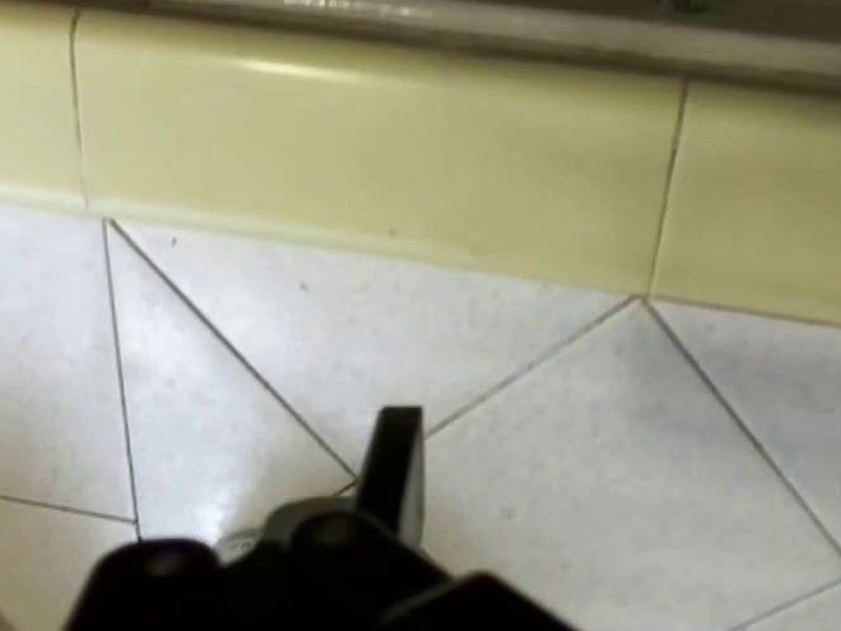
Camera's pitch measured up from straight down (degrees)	31
